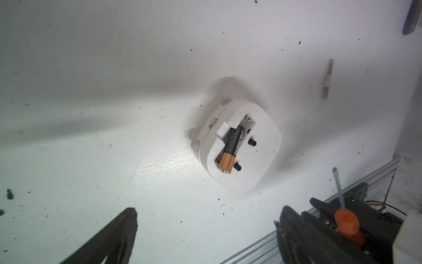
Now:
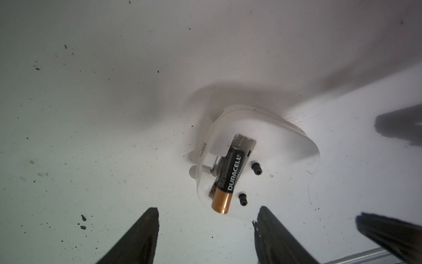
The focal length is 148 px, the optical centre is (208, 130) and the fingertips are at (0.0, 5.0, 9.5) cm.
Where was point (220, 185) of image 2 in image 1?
[228, 150]
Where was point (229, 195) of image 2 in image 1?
[234, 159]
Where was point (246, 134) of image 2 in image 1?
[252, 115]
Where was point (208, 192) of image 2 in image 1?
[215, 157]
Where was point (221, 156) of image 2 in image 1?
[233, 127]
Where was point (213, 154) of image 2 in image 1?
[228, 124]
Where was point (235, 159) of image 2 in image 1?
[241, 133]
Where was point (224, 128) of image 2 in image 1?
[241, 107]
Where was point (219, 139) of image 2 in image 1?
[236, 113]
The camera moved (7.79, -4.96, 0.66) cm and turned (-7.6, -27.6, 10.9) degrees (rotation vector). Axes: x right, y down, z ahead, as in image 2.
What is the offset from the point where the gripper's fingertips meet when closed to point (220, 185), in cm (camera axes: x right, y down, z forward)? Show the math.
Same point in image 1: (228, 150)
Lens distortion: small
Without the rotation = (228, 150) rotated by (7.6, 27.6, -10.9) degrees = (314, 119)
Disparity in x = 314 − 220 = 94 px
Pixels from centre = 314 − 208 = 106 px
Depth = (focal length × move right − pixels from centre × move ahead) ÷ disparity = (148 × 7.79 − 106 × 0.66) ÷ 94 = (1152.92 − 69.96) ÷ 94 = 1082.96 ÷ 94 = 11.5 cm
Right of the camera ≈ 0.9 cm
Down from the camera ≈ 4.0 cm
Offset = (right, down, depth) − fingertips = (0.9, 4.0, 11.5) − (0.0, 5.0, 9.5) = (0.9, -1.0, 2.0) cm
Would the fingertips close on that exact spot? no
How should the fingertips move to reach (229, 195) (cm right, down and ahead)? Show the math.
Same point in image 1: (234, 159)
Lens distortion: small
Without the rotation = (234, 159) rotated by (7.6, 27.6, -10.9) degrees = (325, 129)
Disparity in x = 325 − 229 = 96 px
Pixels from centre = 325 − 208 = 117 px
Depth = (focal length × move right − pixels from centre × move ahead) ÷ disparity = (148 × 7.79 − 117 × 0.66) ÷ 96 = (1152.92 − 77.22) ÷ 96 = 1075.7 ÷ 96 = 11.2 cm
Right of the camera ≈ 1.5 cm
Down from the camera ≈ 4.6 cm
Offset = (right, down, depth) − fingertips = (1.5, 4.6, 11.2) − (0.0, 5.0, 9.5) = (1.5, -0.4, 1.7) cm
Would the fingertips close on that exact spot? no
